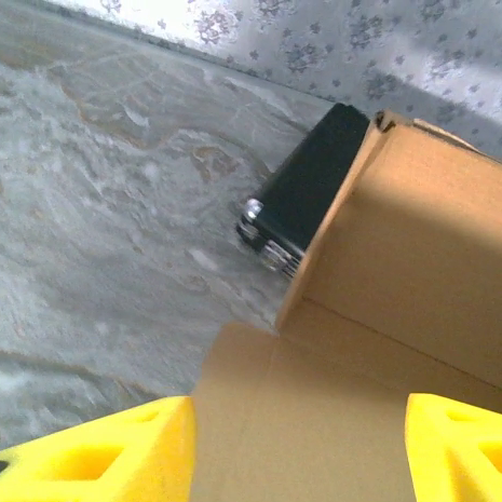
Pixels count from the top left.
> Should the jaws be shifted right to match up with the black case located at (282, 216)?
No.
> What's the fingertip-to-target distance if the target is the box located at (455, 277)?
20.0 cm.
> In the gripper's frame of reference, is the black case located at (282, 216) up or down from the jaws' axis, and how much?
6.6 cm down.
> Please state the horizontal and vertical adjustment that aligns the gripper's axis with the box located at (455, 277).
9.8 cm right and 5.3 cm down.
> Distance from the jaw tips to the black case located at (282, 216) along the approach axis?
31.4 cm.
